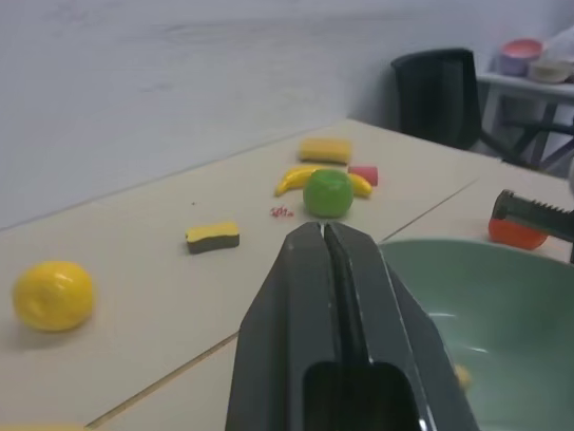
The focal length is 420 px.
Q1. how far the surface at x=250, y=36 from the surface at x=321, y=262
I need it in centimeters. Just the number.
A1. 72.8

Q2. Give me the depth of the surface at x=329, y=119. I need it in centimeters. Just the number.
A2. 90.0

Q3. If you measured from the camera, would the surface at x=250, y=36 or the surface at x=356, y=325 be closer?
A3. surface at x=356, y=325

